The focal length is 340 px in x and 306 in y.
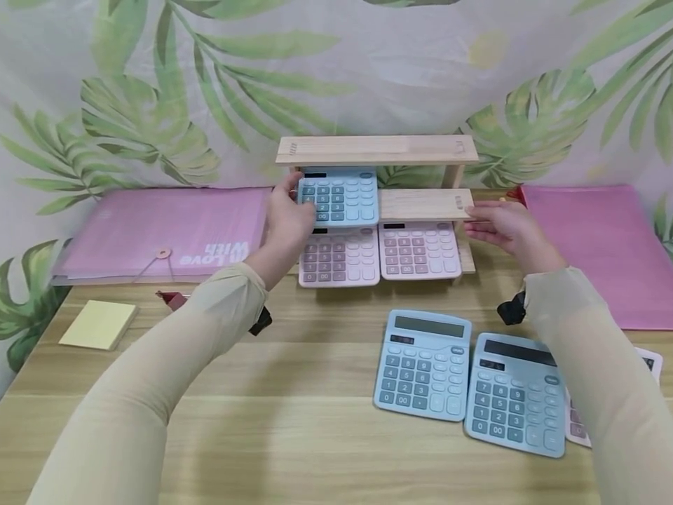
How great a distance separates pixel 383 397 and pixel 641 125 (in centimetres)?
62.8

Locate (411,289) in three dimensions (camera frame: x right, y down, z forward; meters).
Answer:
(0.123, 0.068, 0.547)

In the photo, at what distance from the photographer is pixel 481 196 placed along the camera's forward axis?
673 mm

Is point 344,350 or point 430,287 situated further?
point 430,287

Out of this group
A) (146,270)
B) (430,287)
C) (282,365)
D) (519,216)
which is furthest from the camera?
(146,270)

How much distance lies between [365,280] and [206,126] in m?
0.362

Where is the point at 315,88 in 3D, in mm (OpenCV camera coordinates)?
(-30, -271, 513)

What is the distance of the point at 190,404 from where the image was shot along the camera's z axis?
47.5cm

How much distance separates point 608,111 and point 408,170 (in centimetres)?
33.5

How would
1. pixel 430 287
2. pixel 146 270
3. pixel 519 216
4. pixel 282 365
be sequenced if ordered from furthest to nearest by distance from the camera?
pixel 146 270 → pixel 430 287 → pixel 282 365 → pixel 519 216

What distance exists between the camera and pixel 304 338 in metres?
0.510

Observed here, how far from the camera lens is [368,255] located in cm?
51.1

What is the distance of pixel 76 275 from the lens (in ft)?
2.019

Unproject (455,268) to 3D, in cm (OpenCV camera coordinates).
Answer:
(17.7, 2.6, 49.0)

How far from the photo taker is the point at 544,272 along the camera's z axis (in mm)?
365

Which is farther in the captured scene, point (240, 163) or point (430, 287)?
point (240, 163)

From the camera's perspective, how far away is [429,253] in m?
0.504

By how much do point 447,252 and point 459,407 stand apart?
23.5 centimetres

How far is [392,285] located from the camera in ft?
1.806

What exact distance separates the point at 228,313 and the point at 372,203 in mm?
263

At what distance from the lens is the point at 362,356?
48.0 cm

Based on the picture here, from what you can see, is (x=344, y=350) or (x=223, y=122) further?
(x=223, y=122)

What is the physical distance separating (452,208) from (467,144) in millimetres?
108
